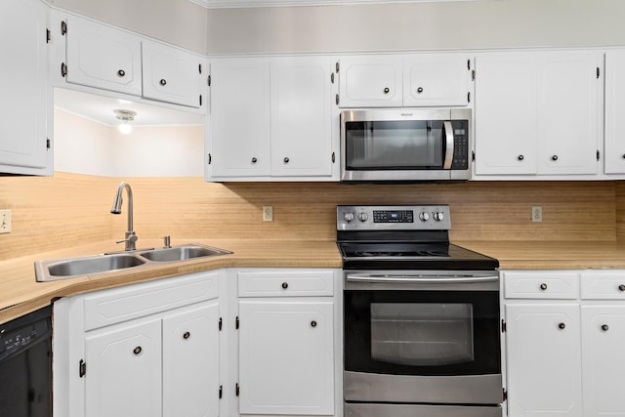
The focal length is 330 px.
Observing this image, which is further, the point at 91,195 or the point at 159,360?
the point at 91,195

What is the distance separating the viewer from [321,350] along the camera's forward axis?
1.65m

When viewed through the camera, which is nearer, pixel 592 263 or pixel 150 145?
pixel 592 263

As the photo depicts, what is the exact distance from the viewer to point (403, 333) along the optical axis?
1.61m

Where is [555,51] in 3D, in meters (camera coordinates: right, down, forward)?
(1.40, -0.91, 1.89)

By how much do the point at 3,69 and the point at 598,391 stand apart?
2.92m

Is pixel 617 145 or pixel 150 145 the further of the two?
pixel 150 145

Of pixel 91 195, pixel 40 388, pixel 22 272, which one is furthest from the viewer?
pixel 91 195

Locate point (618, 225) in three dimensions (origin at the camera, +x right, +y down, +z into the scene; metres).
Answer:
(2.05, 0.11, 2.19)

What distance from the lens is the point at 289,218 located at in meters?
2.31

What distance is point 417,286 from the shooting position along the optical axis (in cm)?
160

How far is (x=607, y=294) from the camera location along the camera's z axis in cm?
156

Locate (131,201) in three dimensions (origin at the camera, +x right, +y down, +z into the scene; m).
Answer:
(-1.07, -0.04, 1.92)

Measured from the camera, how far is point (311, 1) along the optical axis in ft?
6.41

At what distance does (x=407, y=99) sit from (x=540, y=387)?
1639 millimetres

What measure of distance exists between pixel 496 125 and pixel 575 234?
3.34 feet

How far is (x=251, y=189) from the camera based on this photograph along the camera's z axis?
2316mm

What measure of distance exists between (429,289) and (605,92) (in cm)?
155

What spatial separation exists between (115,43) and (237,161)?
0.84 meters

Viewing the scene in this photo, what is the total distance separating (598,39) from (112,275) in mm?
2788

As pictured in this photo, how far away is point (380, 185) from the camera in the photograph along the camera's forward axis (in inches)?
88.6

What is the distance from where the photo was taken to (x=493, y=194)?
224 cm

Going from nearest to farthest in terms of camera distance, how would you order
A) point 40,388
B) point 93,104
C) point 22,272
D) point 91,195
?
point 40,388
point 22,272
point 93,104
point 91,195
